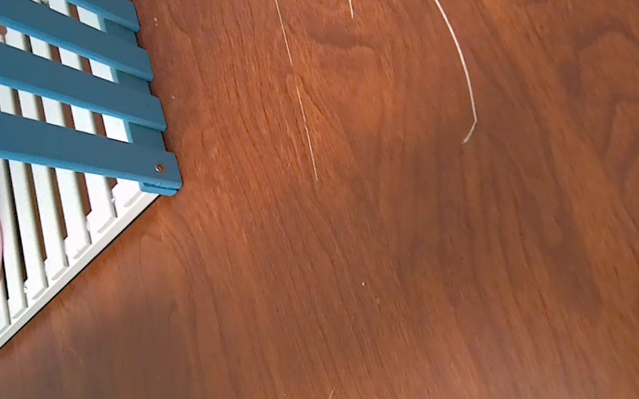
Say the depth of the surface at (390, 96). Use cm.
20.2 cm
Compare the depth of the surface at (590, 279) and the surface at (89, 383); which is closer to the camera?
The surface at (590, 279)
Compute the depth difference, the surface at (295, 206) minus the surface at (548, 92). Use cm.
6.8 cm
what is distance of the surface at (482, 380) to the camera
Use cm.
15.9 cm
